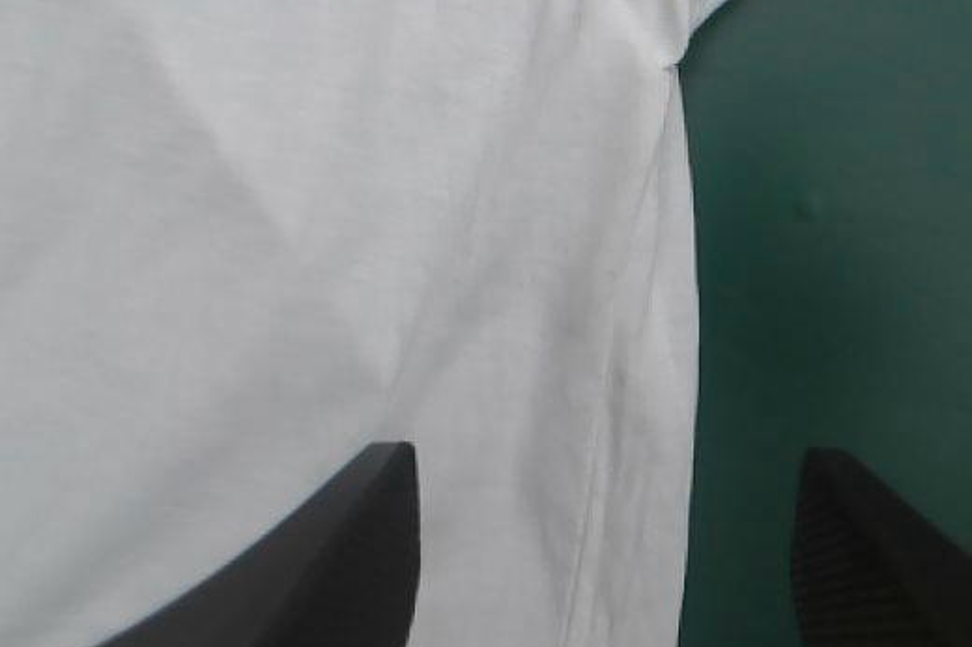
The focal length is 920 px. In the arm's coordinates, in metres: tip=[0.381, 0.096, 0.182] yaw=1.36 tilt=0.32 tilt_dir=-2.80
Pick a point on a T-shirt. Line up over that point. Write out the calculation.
T-shirt: pixel (346, 172)
Going straight down, the gripper lands at: (671, 371)
Error right in the picture: about -0.078 m
Error up in the picture: about 0.046 m
Picture right, in the arm's axes = (cos(yaw), sin(yaw)) = (cos(1.36), sin(1.36)) = (0.209, 0.978)
Picture up, in the arm's axes = (-sin(yaw), cos(yaw)) = (-0.978, 0.209)
Move = error right * picture right + error up * picture up = -0.078 * (0.209, 0.978) + 0.046 * (-0.978, 0.209) = (-0.061, -0.067) m
Target = tip + move = (0.381, 0.096) + (-0.061, -0.067) = (0.320, 0.029) m
Length of the move = sqrt((-0.061)^2 + (-0.067)^2) = 0.091 m
Lined up before the move (within 0.02 m)? 0.091 >= 0.02, so no
